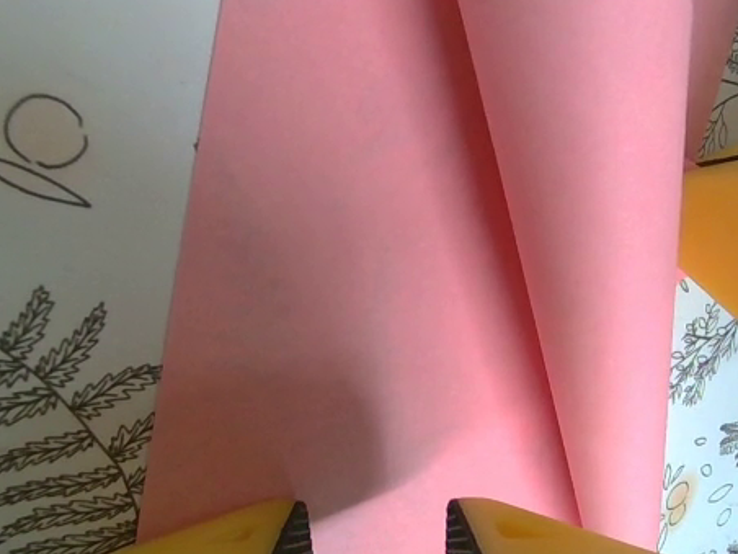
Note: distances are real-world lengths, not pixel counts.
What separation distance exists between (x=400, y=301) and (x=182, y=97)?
4.1 centimetres

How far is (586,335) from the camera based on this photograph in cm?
10.5

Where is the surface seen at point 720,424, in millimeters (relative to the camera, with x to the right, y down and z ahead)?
(89, 37, 160)

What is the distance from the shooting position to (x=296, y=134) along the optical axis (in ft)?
0.254

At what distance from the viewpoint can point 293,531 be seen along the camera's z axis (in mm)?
83

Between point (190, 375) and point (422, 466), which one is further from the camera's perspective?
point (422, 466)

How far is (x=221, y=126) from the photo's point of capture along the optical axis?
0.072 m

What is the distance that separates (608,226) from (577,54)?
1.03 inches

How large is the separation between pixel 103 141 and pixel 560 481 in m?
0.101

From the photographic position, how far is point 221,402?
0.081 metres

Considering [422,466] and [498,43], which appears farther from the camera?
[422,466]

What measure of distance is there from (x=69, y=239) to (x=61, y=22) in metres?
0.021

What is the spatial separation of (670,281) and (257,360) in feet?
0.232

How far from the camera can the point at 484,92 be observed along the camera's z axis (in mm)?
87

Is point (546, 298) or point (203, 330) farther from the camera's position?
point (546, 298)

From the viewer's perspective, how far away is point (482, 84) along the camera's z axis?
8.6 centimetres

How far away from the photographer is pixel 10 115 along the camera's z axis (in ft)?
0.200

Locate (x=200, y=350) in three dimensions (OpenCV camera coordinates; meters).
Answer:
(-0.021, 0.009, 0.078)

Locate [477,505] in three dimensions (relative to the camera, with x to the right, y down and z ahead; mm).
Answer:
(15, 31, 84)

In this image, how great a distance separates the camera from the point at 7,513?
7.0 centimetres

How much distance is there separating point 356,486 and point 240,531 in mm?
24
